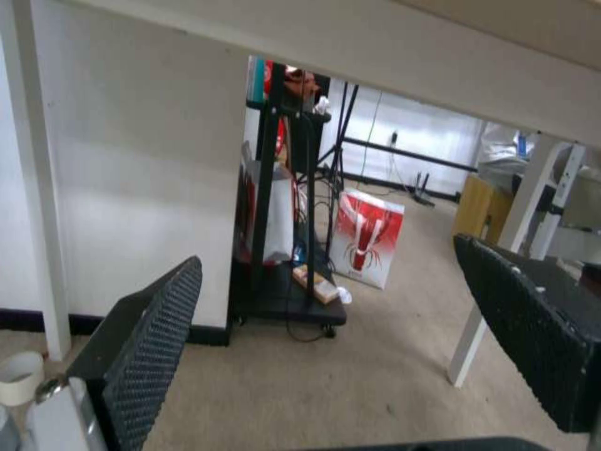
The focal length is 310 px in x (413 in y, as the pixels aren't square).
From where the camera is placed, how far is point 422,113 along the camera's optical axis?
290.9 cm

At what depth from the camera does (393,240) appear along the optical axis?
137.1 centimetres

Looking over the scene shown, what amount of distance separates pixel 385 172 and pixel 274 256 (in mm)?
2167

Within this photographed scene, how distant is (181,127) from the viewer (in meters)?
0.743

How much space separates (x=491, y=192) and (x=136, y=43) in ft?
6.449

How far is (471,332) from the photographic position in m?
0.980

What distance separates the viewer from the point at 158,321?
0.082 metres

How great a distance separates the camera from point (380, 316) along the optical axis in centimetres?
126.4

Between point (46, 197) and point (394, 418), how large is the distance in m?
0.979

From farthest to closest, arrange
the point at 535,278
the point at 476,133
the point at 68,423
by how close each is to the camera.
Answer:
the point at 476,133 > the point at 535,278 > the point at 68,423

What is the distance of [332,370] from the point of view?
0.970 metres

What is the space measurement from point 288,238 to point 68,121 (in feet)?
2.280

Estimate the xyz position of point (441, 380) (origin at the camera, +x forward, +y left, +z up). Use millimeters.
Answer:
(1036, -484, -385)

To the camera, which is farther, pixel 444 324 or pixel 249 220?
pixel 444 324

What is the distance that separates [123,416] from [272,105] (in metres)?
0.869

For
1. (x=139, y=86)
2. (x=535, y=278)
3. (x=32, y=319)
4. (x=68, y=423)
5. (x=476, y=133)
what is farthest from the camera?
(x=476, y=133)

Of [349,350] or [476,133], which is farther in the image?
[476,133]

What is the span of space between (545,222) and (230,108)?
4.842ft

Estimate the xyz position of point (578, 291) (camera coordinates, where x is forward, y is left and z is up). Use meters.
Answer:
(0.077, -0.071, -0.012)

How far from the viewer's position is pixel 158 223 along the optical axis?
0.807m

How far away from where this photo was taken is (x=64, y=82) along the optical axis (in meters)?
0.678

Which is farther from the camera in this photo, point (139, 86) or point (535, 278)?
point (139, 86)

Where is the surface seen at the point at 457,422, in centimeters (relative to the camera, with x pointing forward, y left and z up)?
(90.9, -47.4, -43.3)
